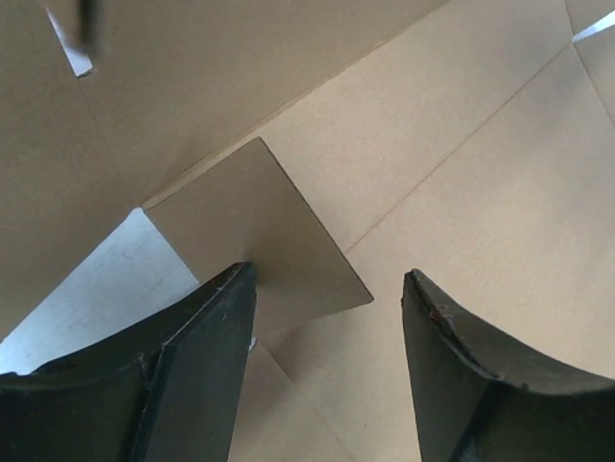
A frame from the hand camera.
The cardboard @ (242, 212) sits 1.3 inches from the gripper's fingertips.
